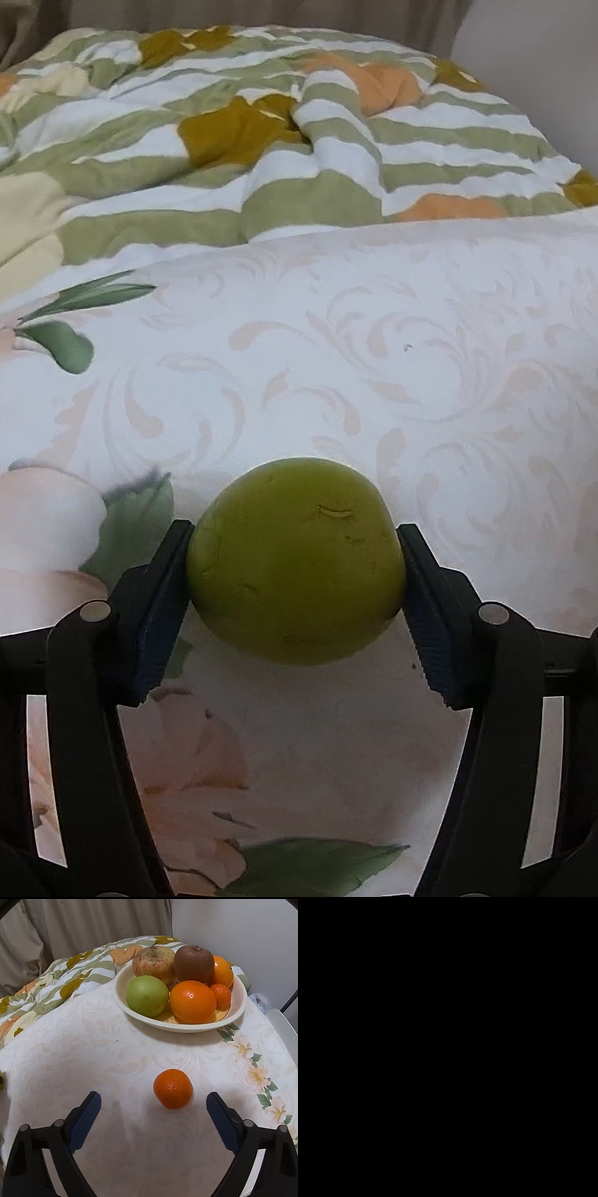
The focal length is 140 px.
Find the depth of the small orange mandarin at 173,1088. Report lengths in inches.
4.4
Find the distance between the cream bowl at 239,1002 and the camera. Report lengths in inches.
6.2
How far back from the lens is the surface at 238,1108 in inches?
4.7
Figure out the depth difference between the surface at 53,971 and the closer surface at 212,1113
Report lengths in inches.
25.9
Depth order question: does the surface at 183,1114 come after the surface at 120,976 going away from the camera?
no
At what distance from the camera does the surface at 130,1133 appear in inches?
4.8
